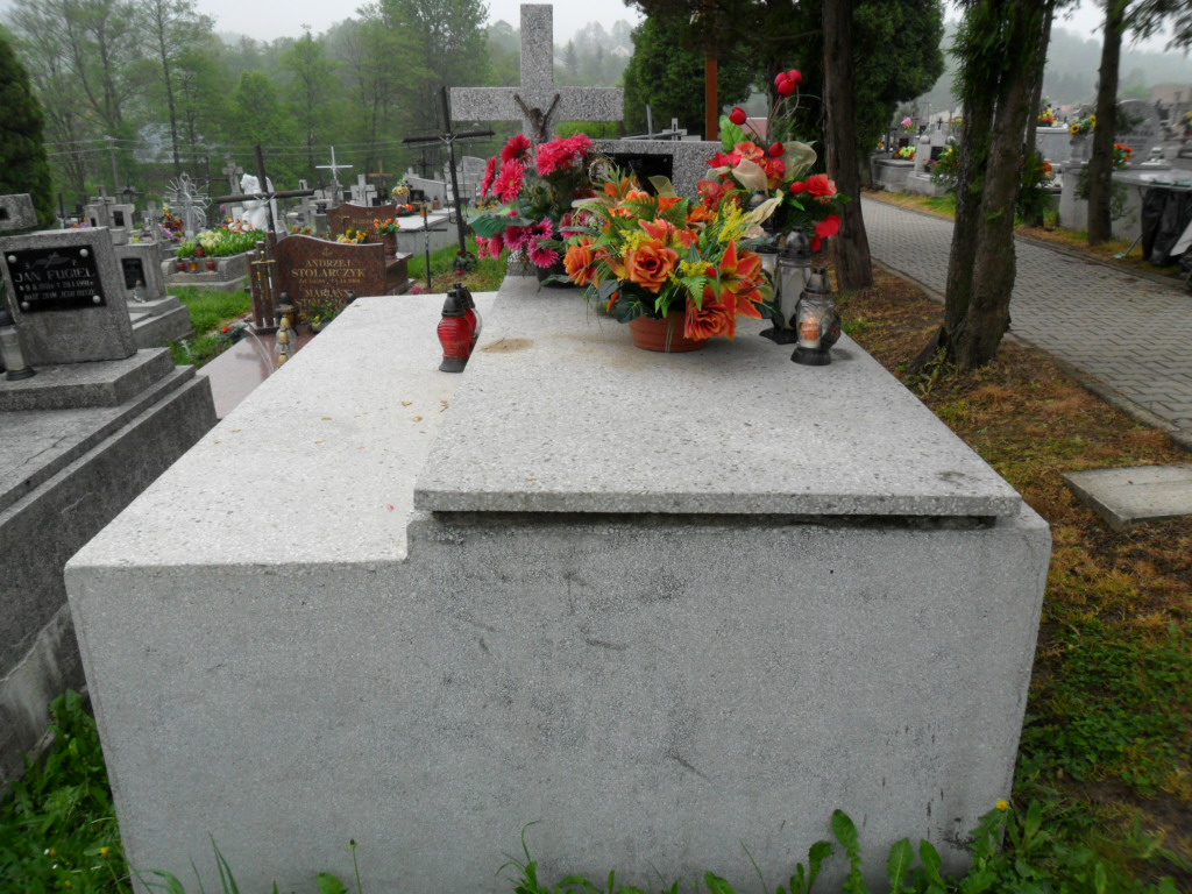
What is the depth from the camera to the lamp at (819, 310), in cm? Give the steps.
Opposite edges: (824, 267), (813, 365)
Actual size across the view ≈ 25.4 cm
Apparent size = √((824 - 813)² + (365 - 267)²) = 99 px
Focal length ≈ 930 px
Depth = focal length × actual size / apparent size = 930 × 25.4 / 99 = 238.6 cm
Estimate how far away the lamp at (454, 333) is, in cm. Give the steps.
Opposite edges: (459, 284), (454, 372)
Actual size across the view ≈ 26.5 cm
Apparent size = √((459 - 454)² + (372 - 284)²) = 88 px
Depth = focal length × actual size / apparent size = 930 × 26.5 / 88 = 280.1 cm
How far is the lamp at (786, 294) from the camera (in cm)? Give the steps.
Opposite edges: (801, 231), (776, 342)
Actual size across the view ≈ 31.6 cm
Apparent size = √((801 - 776)² + (342 - 231)²) = 114 px
Depth = focal length × actual size / apparent size = 930 × 31.6 / 114 = 257.8 cm
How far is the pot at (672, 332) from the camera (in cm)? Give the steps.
Opposite edges: (641, 349), (705, 339)
Actual size across the view ≈ 17.8 cm
Apparent size = √((705 - 641)² + (349 - 339)²) = 65 px
Depth = focal length × actual size / apparent size = 930 × 17.8 / 65 = 254.7 cm
